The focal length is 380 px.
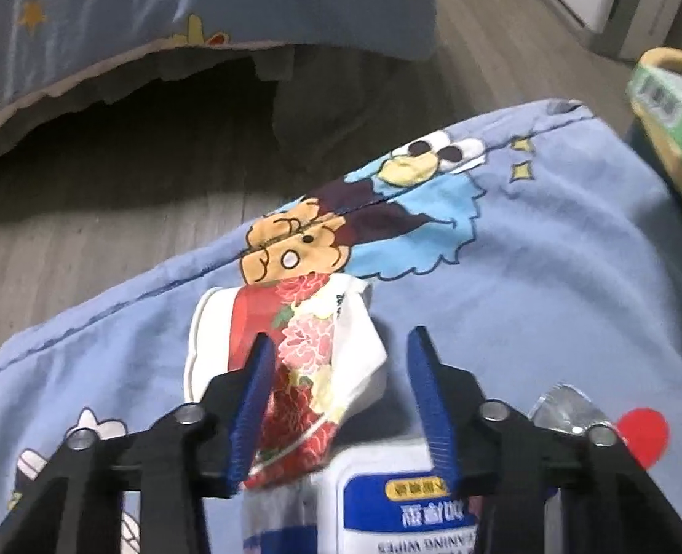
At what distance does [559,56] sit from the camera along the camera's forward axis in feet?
1.919

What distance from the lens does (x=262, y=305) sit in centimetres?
15.2

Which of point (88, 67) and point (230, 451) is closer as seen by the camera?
point (230, 451)

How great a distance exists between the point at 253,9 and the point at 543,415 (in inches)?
15.37

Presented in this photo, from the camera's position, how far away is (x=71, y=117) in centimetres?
61.8

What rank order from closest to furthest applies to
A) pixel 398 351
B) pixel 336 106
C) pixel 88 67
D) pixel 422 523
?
pixel 422 523
pixel 398 351
pixel 88 67
pixel 336 106

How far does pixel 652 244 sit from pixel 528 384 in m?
0.113

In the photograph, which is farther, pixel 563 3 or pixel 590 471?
pixel 563 3

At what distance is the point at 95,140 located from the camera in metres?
0.577

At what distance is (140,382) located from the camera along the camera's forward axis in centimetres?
16.6

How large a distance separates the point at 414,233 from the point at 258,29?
0.929ft

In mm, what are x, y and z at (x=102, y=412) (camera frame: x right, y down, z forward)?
(-123, 73, 160)

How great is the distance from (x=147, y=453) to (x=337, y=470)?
66 millimetres

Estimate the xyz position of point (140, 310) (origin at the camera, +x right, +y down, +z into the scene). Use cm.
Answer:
(-10.3, 1.9, 17.6)

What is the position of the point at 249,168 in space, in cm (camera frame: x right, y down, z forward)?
(-12.9, -15.2, 51.0)

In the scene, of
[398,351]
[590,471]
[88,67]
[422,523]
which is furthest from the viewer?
[88,67]

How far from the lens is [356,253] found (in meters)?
0.182

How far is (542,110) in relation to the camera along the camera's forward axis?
0.206m

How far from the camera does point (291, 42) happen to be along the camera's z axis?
0.332 m

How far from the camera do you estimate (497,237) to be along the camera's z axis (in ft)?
0.572

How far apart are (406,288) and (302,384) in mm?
73

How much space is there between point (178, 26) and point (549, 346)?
1.356 feet

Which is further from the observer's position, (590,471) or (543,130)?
(543,130)
